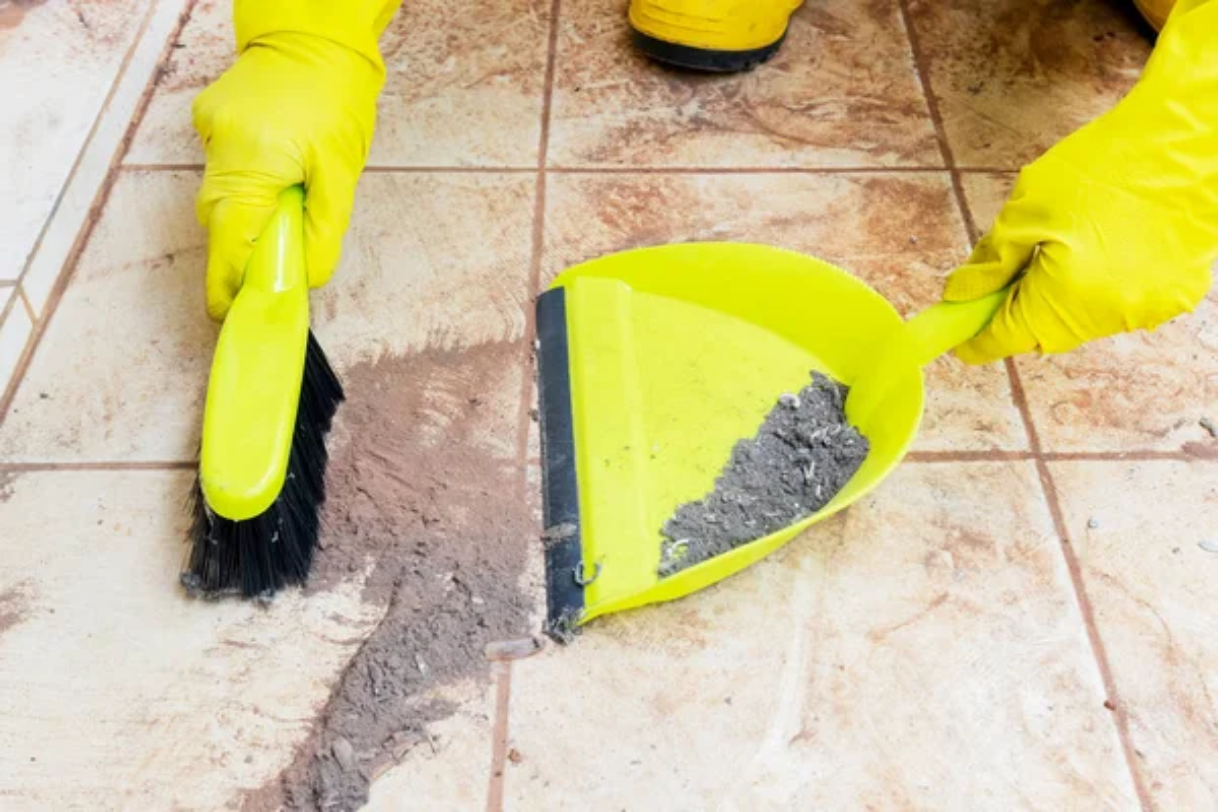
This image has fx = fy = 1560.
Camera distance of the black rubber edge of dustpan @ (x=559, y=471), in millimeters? approx. 994 mm
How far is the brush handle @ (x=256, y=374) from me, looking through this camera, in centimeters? approx. 93.1 cm
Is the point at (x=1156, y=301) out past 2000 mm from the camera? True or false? false
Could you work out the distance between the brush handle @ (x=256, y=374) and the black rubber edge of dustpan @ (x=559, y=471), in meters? approx. 0.199 m
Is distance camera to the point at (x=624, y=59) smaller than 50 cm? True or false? false
